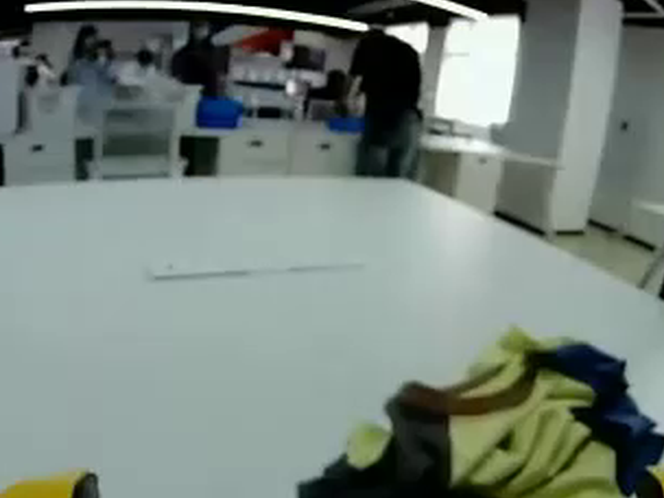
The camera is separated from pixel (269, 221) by 0.79 metres.
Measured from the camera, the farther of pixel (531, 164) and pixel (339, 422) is pixel (531, 164).
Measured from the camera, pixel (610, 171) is 4.50 metres away.
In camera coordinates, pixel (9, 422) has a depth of 0.26 metres.
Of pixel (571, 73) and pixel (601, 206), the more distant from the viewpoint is pixel (601, 206).
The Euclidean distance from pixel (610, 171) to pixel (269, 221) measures 4.98 metres.
